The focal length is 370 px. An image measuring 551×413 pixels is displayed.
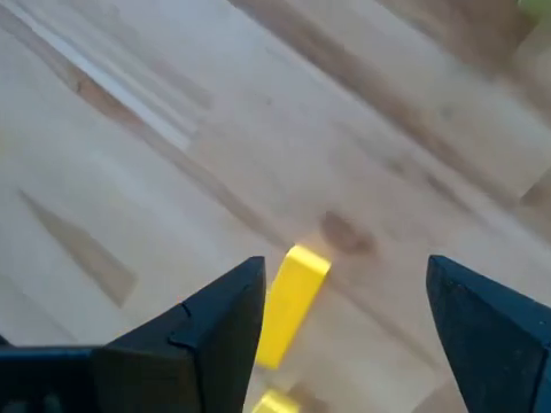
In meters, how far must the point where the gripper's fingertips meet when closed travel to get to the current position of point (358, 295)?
0.116

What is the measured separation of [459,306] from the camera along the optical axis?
8.1 cm

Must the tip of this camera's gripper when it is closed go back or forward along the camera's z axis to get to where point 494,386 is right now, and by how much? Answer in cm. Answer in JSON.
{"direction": "back", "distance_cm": 3.8}

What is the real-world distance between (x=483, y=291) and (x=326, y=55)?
157mm

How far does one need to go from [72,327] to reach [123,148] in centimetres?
14.9

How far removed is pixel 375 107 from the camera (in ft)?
0.632

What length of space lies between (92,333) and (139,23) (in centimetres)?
22.1

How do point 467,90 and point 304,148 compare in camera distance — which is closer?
point 467,90

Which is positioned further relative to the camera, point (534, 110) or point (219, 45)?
point (219, 45)

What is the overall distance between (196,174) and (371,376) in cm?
16.5

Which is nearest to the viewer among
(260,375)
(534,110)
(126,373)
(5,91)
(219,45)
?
(126,373)

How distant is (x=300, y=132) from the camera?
0.686 ft

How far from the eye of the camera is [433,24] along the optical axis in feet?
0.577

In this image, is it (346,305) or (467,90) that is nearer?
(467,90)

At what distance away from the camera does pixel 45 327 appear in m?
0.308

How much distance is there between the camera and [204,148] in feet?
0.759

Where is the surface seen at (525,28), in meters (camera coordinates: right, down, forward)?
(0.118, -0.084, 0.162)

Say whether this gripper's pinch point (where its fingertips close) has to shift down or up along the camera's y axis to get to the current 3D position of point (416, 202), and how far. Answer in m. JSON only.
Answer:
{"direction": "up", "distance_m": 0.021}

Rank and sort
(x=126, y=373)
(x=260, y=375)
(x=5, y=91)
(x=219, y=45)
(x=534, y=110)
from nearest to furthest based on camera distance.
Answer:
1. (x=126, y=373)
2. (x=534, y=110)
3. (x=219, y=45)
4. (x=260, y=375)
5. (x=5, y=91)

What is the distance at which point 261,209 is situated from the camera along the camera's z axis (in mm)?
226

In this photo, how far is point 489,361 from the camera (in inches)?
2.75

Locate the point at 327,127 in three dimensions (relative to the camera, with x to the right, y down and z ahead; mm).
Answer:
(29, -43, 203)

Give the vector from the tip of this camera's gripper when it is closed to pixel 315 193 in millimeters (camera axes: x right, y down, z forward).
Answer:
(1, -26, 106)

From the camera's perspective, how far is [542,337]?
57mm

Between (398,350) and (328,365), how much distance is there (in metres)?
0.046

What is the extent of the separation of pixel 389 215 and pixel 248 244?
8.8 centimetres

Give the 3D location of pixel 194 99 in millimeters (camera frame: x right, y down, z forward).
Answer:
(-47, -64, 228)
